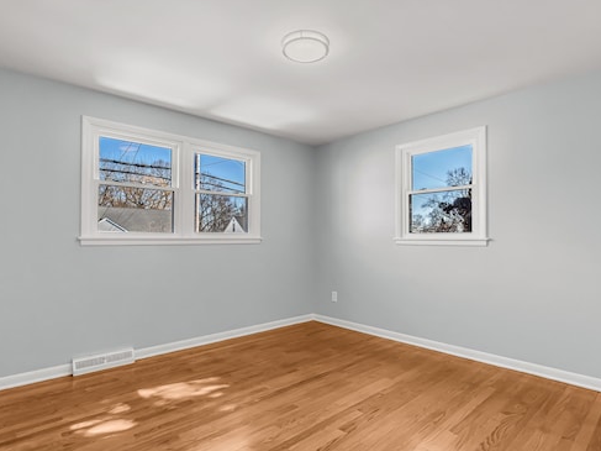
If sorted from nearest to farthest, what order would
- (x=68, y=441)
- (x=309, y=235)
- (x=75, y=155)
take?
(x=68, y=441)
(x=75, y=155)
(x=309, y=235)

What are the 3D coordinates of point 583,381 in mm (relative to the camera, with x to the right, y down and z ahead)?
(2295, 1263, 2875)

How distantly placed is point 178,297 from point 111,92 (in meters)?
2.14

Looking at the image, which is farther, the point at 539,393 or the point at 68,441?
the point at 539,393

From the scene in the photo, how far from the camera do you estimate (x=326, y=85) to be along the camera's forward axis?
131 inches

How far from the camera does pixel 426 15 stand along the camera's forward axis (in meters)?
2.26

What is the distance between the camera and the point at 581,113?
9.71 feet

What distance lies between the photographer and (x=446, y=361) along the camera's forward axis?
3527 millimetres

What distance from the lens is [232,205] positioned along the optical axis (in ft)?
15.1

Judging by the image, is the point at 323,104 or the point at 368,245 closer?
the point at 323,104

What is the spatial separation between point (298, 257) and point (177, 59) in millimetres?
3024

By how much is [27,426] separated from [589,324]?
4.15m

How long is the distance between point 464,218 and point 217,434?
3068mm

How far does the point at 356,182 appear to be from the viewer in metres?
4.84

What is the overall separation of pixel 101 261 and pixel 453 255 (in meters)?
3.50

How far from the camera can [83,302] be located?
336 centimetres

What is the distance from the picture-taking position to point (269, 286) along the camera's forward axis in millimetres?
4805

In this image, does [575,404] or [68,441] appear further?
[575,404]

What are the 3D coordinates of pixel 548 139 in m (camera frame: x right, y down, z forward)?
(2.17, -0.76, 3.14)

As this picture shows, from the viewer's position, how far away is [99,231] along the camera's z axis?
11.5 feet

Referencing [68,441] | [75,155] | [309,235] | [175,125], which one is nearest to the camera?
[68,441]

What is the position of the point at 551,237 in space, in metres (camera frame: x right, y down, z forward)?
(2.19, 0.11, 3.12)

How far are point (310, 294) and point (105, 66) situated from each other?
3676 millimetres
